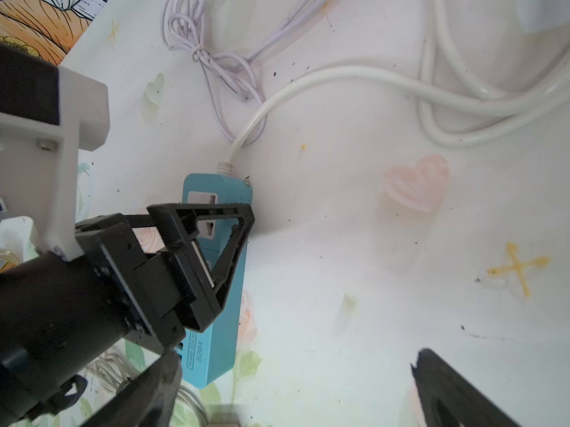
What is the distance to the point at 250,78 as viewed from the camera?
0.725ft

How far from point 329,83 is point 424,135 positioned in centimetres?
7.9

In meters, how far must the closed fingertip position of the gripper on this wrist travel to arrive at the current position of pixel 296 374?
0.107

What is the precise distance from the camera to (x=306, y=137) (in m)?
0.189

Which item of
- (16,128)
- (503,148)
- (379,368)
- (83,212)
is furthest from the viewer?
(83,212)

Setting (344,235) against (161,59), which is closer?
(344,235)

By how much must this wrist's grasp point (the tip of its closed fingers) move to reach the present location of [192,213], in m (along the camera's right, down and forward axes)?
(-0.057, -0.054, 0.043)

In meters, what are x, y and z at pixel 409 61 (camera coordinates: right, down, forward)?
(0.081, -0.092, 0.154)

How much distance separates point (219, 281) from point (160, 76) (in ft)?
0.844

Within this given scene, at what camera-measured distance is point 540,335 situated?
114 mm

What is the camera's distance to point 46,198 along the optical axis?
0.114 metres

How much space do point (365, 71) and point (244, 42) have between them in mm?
124

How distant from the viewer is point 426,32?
0.150m

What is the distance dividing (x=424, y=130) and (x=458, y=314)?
4.16 inches

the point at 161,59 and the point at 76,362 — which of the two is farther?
the point at 161,59

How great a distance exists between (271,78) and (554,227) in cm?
21.0

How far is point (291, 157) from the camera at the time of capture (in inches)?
7.69

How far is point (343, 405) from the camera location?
6.34 inches

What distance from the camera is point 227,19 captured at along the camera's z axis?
24.0 cm

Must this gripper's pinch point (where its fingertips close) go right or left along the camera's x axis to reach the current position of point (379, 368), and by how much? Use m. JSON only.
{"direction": "right", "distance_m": 0.057}

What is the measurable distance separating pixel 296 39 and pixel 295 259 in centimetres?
16.7

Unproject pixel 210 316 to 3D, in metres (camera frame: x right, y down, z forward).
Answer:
(-0.040, 0.053, 0.131)

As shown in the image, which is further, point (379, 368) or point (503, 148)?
point (379, 368)

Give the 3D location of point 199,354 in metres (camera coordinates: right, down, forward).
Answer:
(-0.067, 0.105, 0.189)

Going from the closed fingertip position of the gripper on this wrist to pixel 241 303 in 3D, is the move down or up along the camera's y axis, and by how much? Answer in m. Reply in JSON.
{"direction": "down", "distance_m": 0.020}

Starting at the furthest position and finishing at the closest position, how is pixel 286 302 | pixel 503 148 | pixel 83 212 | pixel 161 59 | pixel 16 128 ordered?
pixel 83 212 → pixel 161 59 → pixel 286 302 → pixel 503 148 → pixel 16 128

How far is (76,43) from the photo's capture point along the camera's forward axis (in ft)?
1.318
